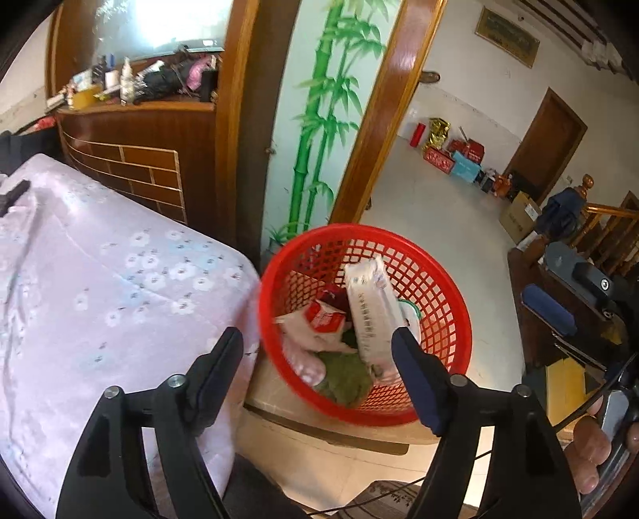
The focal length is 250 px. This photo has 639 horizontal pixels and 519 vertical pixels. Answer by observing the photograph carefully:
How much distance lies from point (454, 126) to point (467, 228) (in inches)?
80.91

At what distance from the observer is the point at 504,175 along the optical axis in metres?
3.066

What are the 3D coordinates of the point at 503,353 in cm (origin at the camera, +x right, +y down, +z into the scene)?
(129.2, 61.5, 127.2)

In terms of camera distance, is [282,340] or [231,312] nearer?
[282,340]

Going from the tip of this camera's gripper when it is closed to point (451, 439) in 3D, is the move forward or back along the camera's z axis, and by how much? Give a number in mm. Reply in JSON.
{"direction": "back", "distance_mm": 85}

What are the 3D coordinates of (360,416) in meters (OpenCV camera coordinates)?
(0.029, 0.106, 0.146)

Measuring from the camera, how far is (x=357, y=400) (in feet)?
0.648

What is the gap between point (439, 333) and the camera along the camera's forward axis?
0.818 ft

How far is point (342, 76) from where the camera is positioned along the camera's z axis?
0.353 m

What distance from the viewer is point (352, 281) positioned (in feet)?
0.853

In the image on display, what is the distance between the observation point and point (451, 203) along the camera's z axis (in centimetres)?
238.1

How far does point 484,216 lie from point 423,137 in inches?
65.46

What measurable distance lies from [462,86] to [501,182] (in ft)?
5.481

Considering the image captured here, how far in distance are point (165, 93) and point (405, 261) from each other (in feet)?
1.777

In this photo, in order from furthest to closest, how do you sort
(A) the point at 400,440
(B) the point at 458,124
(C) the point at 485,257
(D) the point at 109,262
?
(B) the point at 458,124
(C) the point at 485,257
(A) the point at 400,440
(D) the point at 109,262

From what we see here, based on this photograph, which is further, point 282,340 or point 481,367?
point 481,367

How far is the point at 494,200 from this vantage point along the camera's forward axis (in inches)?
118.90

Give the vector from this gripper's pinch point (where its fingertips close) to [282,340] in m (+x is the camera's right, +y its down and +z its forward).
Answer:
(-0.028, 0.026, 0.060)

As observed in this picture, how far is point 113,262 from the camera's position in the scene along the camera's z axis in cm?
20.2

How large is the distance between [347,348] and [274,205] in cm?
49.7

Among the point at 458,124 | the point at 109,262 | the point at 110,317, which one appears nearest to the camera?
the point at 110,317

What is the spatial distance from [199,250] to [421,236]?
6.091ft

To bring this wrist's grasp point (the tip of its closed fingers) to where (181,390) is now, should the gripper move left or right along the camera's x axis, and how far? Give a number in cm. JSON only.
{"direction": "left", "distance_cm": 4.4}

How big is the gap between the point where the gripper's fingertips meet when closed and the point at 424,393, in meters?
0.070

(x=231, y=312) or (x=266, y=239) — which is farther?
(x=266, y=239)

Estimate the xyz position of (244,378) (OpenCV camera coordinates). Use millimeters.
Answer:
(-79, 120, 234)

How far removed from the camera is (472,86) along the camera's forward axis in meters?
2.344
